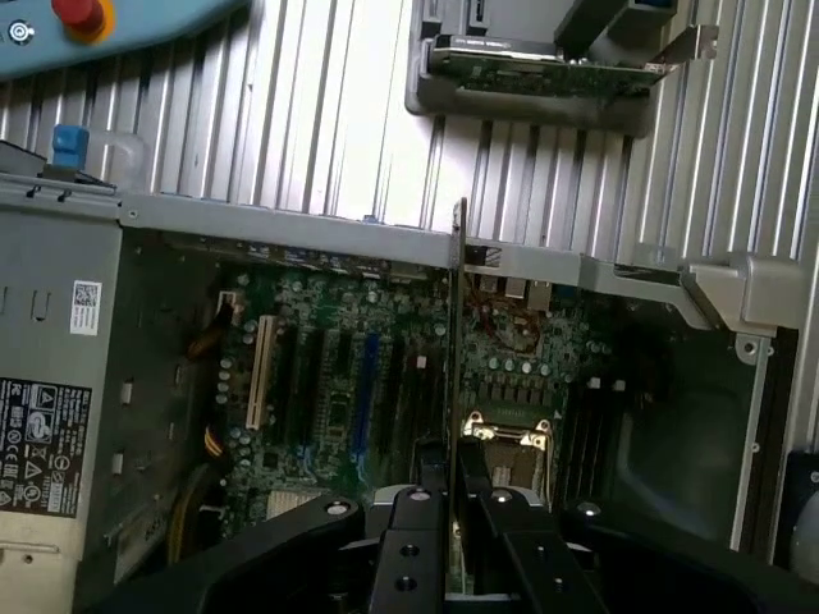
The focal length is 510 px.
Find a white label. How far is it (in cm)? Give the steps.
Location: (86, 299)
Edges: (83, 333), (88, 281)
Span in the image = √((88 - 83)² + (333 - 281)²) = 52 px
True span ≈ 2.5 cm
Distance = focal length × true span / span in the image = 510 × 2.5 / 52 = 24.5 cm
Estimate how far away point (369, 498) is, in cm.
39.6
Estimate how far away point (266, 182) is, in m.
0.398
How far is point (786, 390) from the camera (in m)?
0.254
